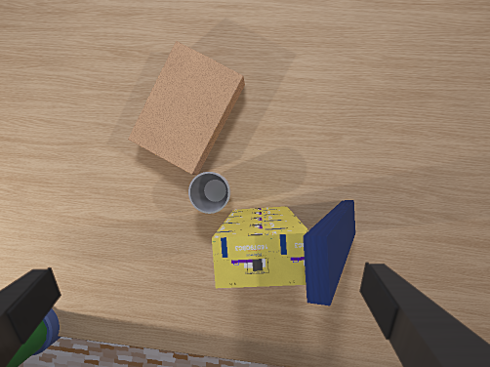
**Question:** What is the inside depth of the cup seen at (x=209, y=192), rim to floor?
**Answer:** 55 mm

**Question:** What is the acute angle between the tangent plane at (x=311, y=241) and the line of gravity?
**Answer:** 68°

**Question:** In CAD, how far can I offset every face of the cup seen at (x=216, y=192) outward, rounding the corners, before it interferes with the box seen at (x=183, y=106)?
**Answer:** 9 mm

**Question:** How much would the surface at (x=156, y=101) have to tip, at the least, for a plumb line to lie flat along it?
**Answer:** 90°

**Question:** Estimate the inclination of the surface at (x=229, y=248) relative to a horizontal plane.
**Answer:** 0°

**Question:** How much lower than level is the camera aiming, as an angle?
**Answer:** 87°

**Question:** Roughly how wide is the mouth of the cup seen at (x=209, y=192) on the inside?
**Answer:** 54 mm

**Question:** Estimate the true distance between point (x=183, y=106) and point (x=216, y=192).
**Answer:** 139 mm

